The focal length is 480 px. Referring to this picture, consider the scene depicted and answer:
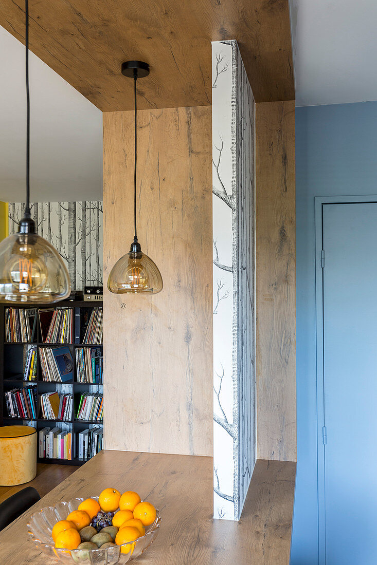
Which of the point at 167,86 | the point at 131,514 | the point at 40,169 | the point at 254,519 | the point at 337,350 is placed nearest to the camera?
the point at 131,514

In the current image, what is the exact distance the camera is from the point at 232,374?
4.97 feet

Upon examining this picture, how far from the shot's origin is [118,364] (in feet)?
7.43

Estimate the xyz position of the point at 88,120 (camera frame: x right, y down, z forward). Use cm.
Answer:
(-57, -93, 276)

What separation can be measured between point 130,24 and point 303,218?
142 centimetres

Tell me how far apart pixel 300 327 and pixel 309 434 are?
0.55m

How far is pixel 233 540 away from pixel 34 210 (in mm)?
5104

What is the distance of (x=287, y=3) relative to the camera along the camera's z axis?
135 centimetres

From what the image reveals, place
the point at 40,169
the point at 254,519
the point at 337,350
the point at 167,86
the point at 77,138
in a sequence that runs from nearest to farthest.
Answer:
the point at 254,519 → the point at 167,86 → the point at 337,350 → the point at 77,138 → the point at 40,169

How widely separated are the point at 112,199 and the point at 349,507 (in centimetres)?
196

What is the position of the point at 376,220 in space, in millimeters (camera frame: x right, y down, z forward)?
(975, -324, 2486)

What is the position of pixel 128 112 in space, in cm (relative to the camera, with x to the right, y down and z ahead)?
(-28, -81, 228)

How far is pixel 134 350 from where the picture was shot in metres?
2.25

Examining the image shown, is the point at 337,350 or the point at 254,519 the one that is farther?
the point at 337,350

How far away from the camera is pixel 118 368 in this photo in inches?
89.2

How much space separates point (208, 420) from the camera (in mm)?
2164

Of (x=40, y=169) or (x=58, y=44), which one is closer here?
(x=58, y=44)

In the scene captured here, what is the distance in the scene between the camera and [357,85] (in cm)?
229

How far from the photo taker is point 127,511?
1.29 meters

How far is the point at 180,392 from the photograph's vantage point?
2191mm

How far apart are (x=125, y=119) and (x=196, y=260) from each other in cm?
76

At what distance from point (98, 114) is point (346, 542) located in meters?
2.62

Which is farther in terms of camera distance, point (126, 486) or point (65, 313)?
point (65, 313)
